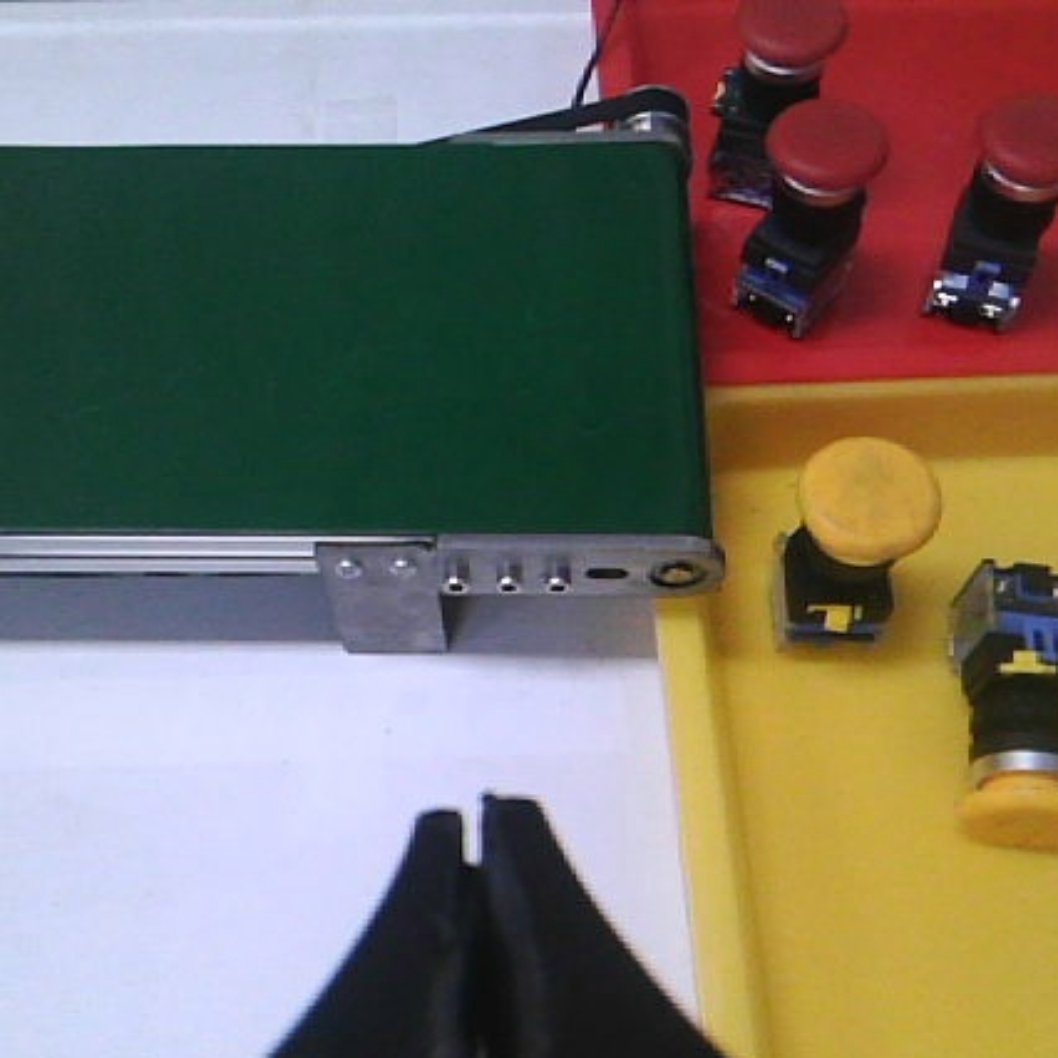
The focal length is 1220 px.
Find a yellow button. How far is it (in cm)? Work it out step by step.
Location: (865, 495)
Edges: (800, 501), (940, 501)
Size in the image = 940 − 800 = 140 px
Actual size ≈ 3.6 cm
Distance = focal length × actual size / size in the image = 1220 × 3.6 / 140 = 31.4 cm
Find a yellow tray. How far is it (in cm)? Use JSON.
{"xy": [1004, 1019], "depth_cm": 33.7}
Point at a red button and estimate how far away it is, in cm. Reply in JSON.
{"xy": [1041, 137], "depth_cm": 38.5}
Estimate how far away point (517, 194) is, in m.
0.397
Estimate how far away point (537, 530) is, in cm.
33.9
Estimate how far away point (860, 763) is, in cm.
37.4
